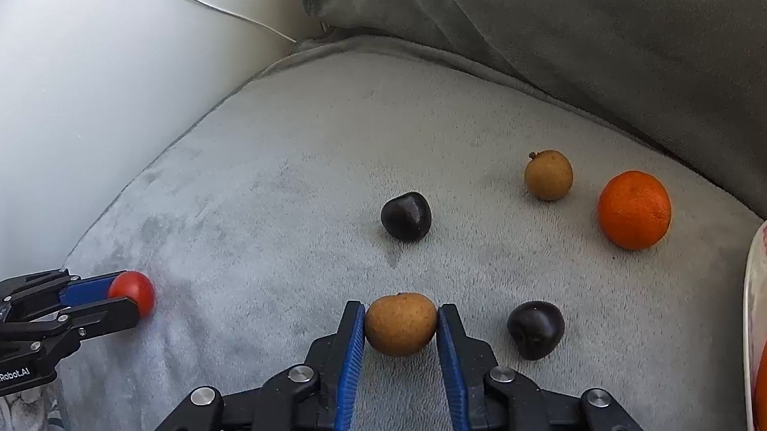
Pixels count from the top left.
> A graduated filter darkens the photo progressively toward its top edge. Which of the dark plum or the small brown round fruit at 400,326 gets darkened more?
the dark plum
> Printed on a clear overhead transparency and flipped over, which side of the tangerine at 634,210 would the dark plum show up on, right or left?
right
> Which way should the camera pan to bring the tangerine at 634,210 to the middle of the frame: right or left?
right
